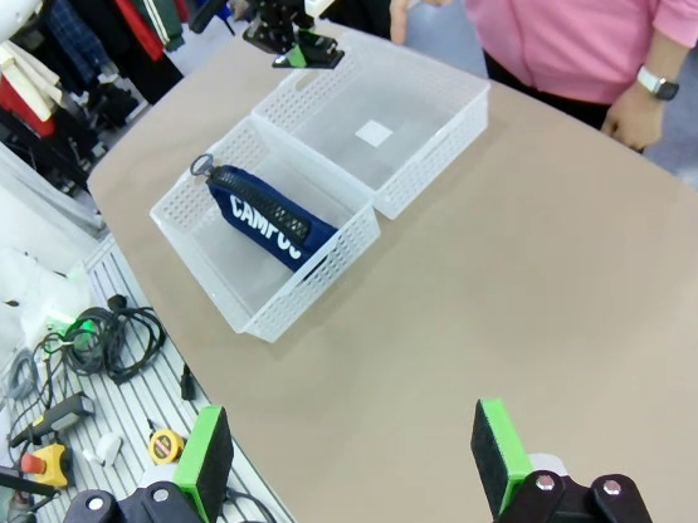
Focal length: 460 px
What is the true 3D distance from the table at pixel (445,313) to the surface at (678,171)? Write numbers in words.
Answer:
one hundred forty-six centimetres
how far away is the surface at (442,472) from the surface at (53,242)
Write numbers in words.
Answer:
one hundred ninety-eight centimetres
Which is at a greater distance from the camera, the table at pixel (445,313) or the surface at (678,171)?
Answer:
the surface at (678,171)
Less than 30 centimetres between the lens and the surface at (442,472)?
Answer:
no
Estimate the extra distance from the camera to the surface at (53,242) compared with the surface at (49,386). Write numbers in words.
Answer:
ninety-four centimetres
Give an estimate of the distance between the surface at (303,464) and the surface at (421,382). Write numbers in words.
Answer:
sixteen centimetres
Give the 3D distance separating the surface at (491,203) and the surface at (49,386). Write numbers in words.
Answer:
ninety-three centimetres
